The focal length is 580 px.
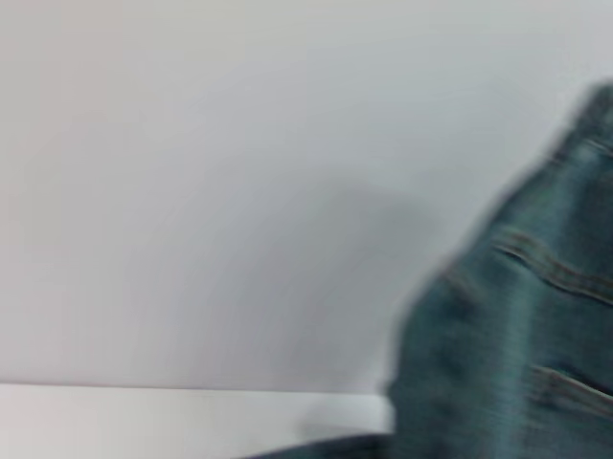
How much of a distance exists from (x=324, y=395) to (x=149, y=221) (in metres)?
0.20

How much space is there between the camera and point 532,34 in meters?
0.31

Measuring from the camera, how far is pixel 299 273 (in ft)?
1.23

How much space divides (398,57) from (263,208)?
0.11 metres

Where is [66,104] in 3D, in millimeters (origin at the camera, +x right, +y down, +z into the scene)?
(-109, -59, 274)

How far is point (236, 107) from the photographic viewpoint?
0.30 metres

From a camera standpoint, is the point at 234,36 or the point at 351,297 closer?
the point at 234,36

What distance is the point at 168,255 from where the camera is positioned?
0.34 meters

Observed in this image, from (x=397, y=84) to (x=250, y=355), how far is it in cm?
20.2

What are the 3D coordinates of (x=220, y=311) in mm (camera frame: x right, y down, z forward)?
(-50, 50, 370)

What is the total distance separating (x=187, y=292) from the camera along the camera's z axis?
35.4cm

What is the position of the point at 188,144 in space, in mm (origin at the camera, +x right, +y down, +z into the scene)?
(-58, -45, 304)

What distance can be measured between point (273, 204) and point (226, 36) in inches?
4.01

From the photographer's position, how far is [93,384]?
1.208ft

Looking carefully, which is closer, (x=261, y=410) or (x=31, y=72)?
(x=31, y=72)

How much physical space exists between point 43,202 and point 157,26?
0.11 m

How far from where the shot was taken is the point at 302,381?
16.72 inches

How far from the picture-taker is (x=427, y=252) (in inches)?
15.70

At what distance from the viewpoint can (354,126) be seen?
0.33 m

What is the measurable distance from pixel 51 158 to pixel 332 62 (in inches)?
5.79

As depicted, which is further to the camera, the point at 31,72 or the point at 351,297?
the point at 351,297
